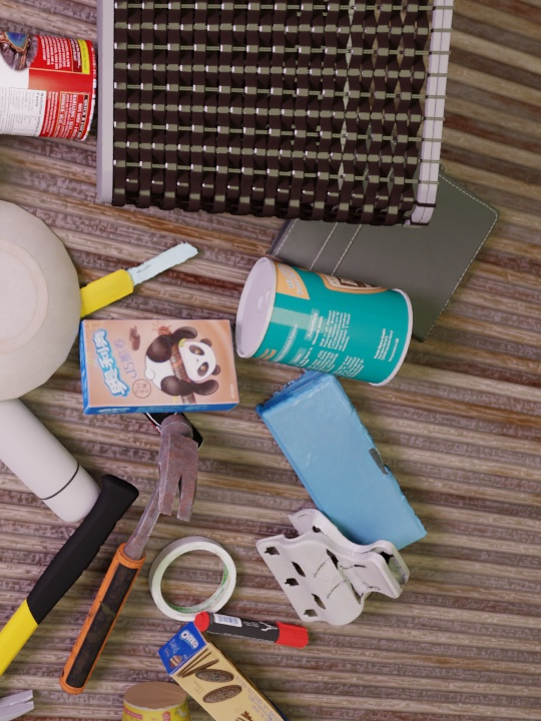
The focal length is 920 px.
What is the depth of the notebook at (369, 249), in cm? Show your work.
Edge pixels: (286, 221), (440, 314)
Real size across the view: about 18.7 cm
Size in pixels = sqrt((440 - 286)^2 + (314 - 221)^2) = 180 px
Distance from the camera = focal length * real size / size in pixels = 920 * 18.7 / 180 = 95.6 cm
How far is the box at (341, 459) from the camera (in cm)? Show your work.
Edge pixels: (296, 379), (401, 549)
Real size across the view: about 21.8 cm
Size in pixels = sqrt((401 - 296)^2 + (549 - 379)^2) = 200 px
Distance from the camera = focal length * real size / size in pixels = 920 * 21.8 / 200 = 100.3 cm
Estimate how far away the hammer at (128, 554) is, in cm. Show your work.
Edge pixels: (185, 415), (75, 693)
Real size across the view: about 29.5 cm
Size in pixels = sqrt((185 - 75)^2 + (693 - 415)^2) = 299 px
Distance from the camera = focal length * real size / size in pixels = 920 * 29.5 / 299 = 90.8 cm
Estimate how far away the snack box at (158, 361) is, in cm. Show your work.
Edge pixels: (79, 367), (235, 363)
Real size across the view: about 15.1 cm
Size in pixels = sqrt((235 - 79)^2 + (367 - 363)^2) = 156 px
Distance from the camera = focal length * real size / size in pixels = 920 * 15.1 / 156 = 89.1 cm
